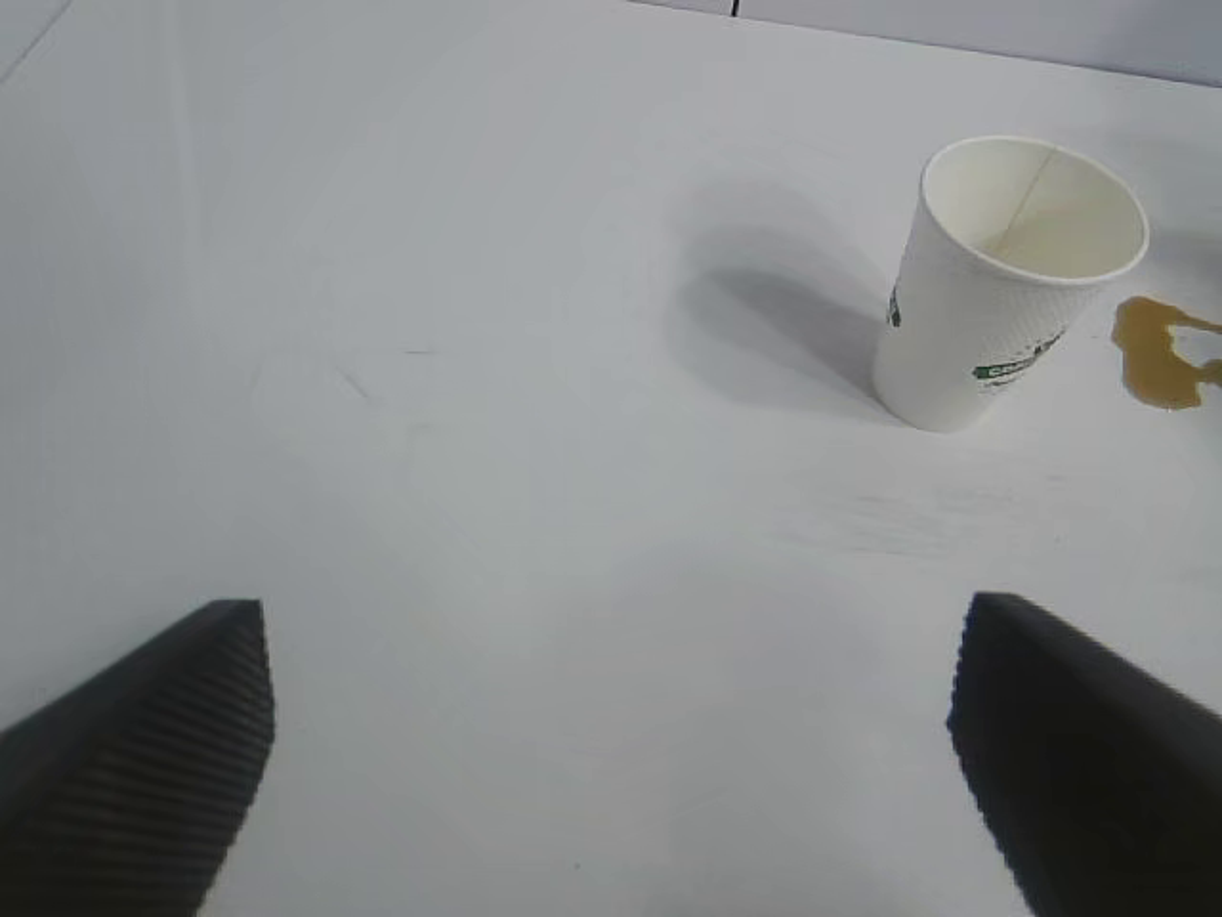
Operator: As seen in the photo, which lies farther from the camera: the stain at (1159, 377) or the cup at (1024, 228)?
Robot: stain
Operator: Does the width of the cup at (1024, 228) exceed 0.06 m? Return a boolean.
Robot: true
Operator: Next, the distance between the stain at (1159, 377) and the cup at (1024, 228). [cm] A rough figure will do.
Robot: 13
